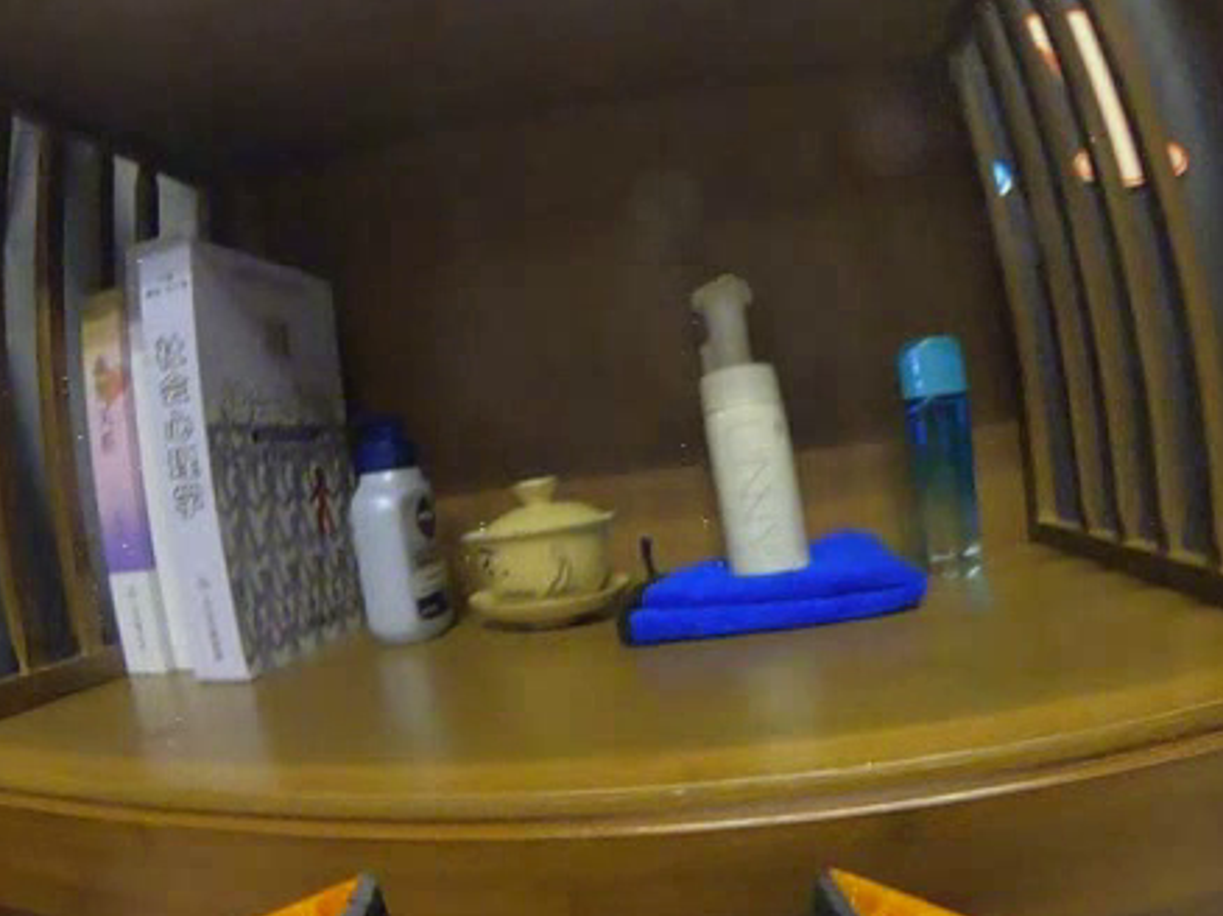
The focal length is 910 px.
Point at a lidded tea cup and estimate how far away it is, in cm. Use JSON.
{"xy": [540, 551], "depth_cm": 46.6}
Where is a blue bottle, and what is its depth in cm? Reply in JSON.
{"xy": [936, 453], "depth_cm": 46.2}
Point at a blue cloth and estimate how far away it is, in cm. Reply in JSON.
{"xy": [772, 590], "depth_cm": 40.5}
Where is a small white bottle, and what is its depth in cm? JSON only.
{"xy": [400, 537], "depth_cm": 47.2}
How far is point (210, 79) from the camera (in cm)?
42.6
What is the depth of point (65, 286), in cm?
43.2
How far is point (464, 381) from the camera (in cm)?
59.2
